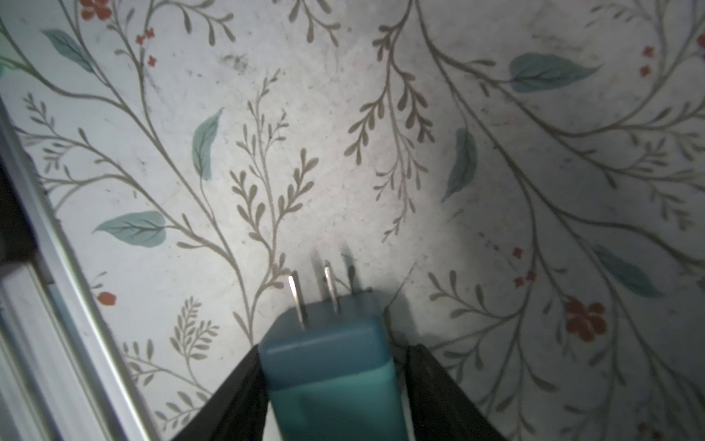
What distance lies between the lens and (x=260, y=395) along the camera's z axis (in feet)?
0.247

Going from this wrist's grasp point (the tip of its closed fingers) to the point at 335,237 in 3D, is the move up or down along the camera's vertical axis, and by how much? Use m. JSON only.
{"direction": "up", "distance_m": 0.043}

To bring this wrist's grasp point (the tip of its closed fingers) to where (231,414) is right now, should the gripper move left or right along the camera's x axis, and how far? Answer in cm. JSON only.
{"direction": "left", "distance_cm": 2.9}

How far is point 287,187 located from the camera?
102mm

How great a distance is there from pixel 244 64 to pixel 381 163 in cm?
6.9

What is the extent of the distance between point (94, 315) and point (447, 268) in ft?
0.503

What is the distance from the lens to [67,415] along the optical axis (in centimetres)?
11.1

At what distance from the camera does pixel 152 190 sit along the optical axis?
0.107 meters

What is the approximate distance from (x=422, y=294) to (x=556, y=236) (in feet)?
0.179

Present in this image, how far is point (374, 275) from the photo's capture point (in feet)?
0.325

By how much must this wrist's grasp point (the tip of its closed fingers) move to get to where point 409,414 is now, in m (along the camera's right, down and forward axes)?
(0.026, 0.022, 0.003)

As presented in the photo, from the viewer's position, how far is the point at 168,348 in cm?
10.7

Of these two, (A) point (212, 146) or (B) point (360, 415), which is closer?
(B) point (360, 415)

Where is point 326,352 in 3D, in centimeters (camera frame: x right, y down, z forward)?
(-0.5, 3.8, 7.4)

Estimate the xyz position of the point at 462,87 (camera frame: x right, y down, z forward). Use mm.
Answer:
(47, -47, 97)

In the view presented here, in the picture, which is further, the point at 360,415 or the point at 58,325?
the point at 58,325

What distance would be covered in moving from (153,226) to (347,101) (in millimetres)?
97

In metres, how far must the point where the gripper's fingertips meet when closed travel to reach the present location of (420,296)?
0.037

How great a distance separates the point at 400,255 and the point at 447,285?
0.071 feet

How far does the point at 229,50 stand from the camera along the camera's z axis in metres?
0.104

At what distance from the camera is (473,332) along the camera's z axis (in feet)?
0.317

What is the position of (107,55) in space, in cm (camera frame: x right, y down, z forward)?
(-10.4, -6.6, 10.9)

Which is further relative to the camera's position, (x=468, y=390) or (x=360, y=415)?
(x=468, y=390)

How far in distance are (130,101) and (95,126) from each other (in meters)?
0.020

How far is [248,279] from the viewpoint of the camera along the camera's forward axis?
0.340 feet
